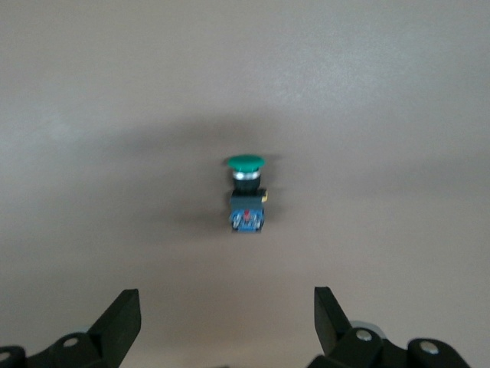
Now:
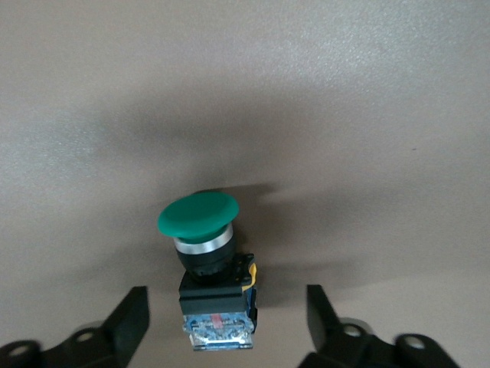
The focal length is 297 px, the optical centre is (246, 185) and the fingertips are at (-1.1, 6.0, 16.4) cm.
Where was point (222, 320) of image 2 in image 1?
[249, 213]
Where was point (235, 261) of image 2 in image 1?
[257, 190]
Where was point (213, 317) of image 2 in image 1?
[246, 211]
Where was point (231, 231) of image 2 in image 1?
[259, 173]
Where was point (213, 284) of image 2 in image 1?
[248, 195]
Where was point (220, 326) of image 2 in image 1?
[249, 216]
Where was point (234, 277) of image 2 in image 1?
[258, 195]
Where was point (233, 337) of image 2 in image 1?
[254, 223]
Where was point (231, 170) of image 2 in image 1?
[261, 147]
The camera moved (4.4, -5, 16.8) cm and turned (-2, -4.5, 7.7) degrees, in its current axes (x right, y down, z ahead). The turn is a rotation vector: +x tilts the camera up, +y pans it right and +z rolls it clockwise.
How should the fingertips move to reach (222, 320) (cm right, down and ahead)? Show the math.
Match in image 1: (249, 213)
Lens distortion: small
Without the rotation = (249, 213) rotated by (2, 4.5, -7.7) degrees = (275, 200)
Shift in y = 200 - 320 = -120 px
Pixels from centre = 200 - 185 = 15 px
Depth = (focal length · move down - pixels from centre · move ahead) / shift = (297 · (-5) - 15 · 16.8) / (-120) = (-1485 - 252) / (-120) = -1737 / (-120) = 14.5 cm
Right of the camera = (x - centre x) · depth / focal length = (222 - 246) · 14.5 / 297 = -1.2 cm
Down from the camera = (y - centre y) · depth / focal length = (320 - 185) · 14.5 / 297 = 6.6 cm
From the fingertips = (right, down, depth) - fingertips = (-1.2, 6.6, 14.5) - (-1.1, 6.0, 16.4) = (-0.1, 0.6, -1.9) cm
Between the fingers? yes
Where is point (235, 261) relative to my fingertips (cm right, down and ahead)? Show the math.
Match in image 1: (257, 190)
Lens distortion: small
Without the rotation = (257, 190) rotated by (2, 4.5, -7.7) degrees = (280, 177)
Shift in y = 177 - 261 = -84 px
Pixels from centre = 177 - 185 = -8 px
Depth = (focal length · move down - pixels from centre · move ahead) / shift = (297 · (-5) - (-8) · 16.8) / (-84) = (-1485 - (-134.4)) / (-84) = -1350.6 / (-84) = 16.1 cm
Right of the camera = (x - centre x) · depth / focal length = (235 - 246) · 16.1 / 297 = -0.6 cm
Down from the camera = (y - centre y) · depth / focal length = (261 - 185) · 16.1 / 297 = 4.1 cm
From the fingertips = (right, down, depth) - fingertips = (-0.6, 4.1, 16.1) - (-1.1, 6.0, 16.4) = (0.5, -1.9, -0.3) cm
Between the fingers? no
